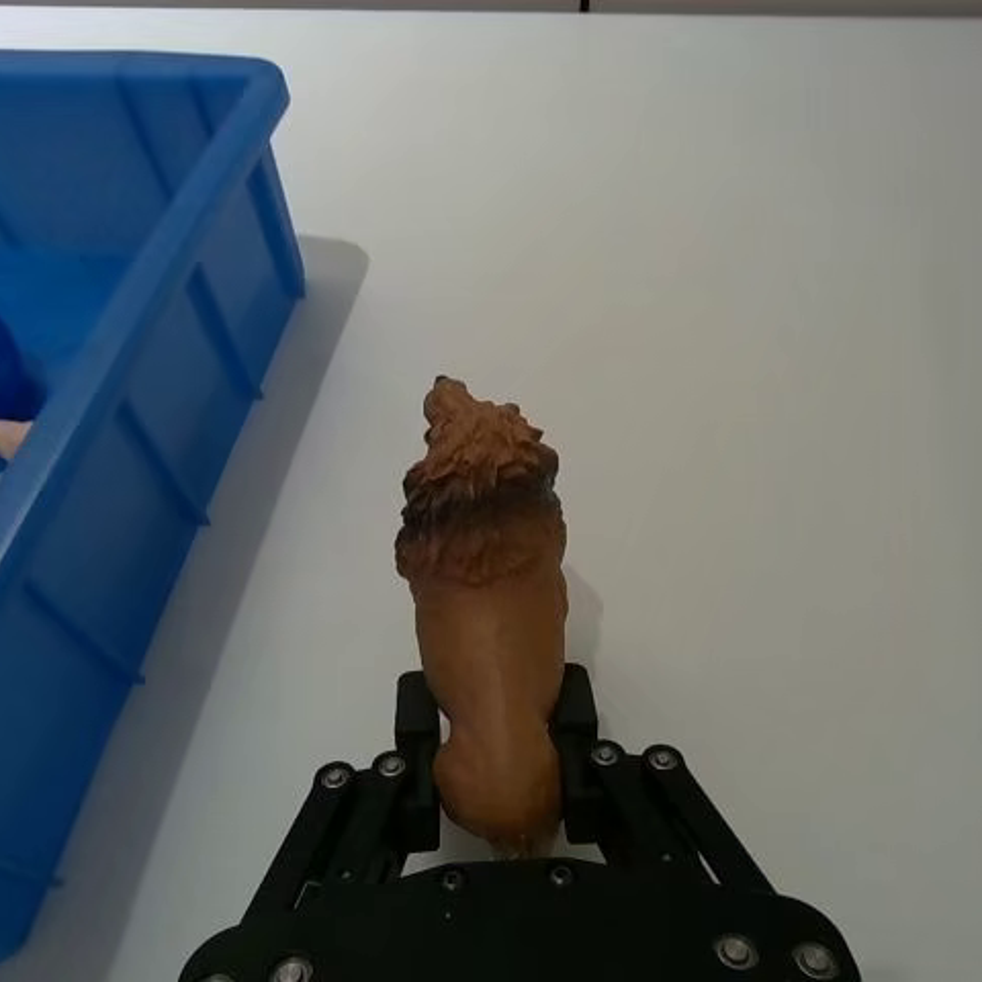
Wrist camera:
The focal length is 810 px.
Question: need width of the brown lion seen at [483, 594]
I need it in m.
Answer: 0.031 m

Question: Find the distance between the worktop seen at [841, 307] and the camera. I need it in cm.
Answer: 26.1 cm

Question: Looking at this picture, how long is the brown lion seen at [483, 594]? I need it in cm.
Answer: 8.6 cm

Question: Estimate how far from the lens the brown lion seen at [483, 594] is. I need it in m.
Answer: 0.161 m

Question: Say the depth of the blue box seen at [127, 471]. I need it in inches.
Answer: 7.2 in

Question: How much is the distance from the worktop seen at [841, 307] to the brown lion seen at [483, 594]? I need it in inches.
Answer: 6.9 in

